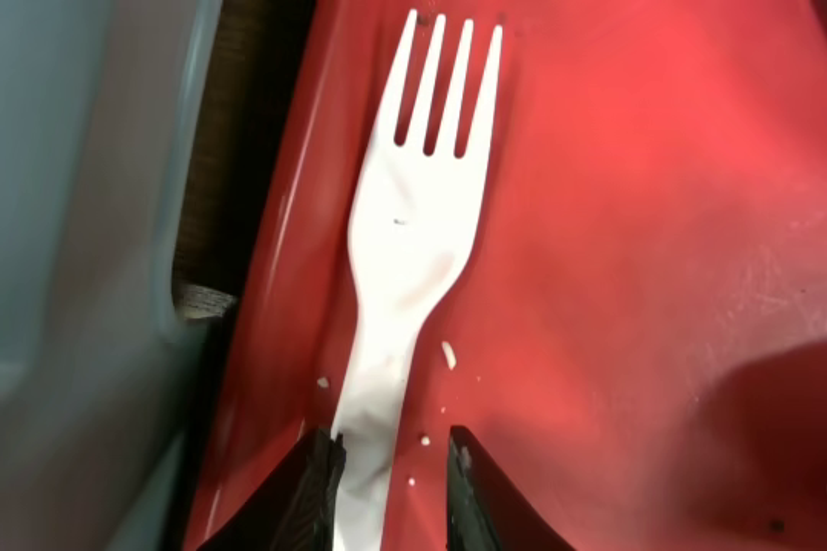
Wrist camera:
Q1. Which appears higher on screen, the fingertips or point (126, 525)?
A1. The fingertips are higher in the photo.

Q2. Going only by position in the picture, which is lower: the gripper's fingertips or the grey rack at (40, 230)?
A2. In the picture, the gripper's fingertips appear lower than the grey rack at (40, 230).

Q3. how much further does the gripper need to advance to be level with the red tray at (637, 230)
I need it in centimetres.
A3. It's 2.7 centimetres.

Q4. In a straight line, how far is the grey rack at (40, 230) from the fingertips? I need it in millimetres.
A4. 68 millimetres away.

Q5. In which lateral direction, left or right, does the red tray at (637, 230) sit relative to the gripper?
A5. Hmm, right.

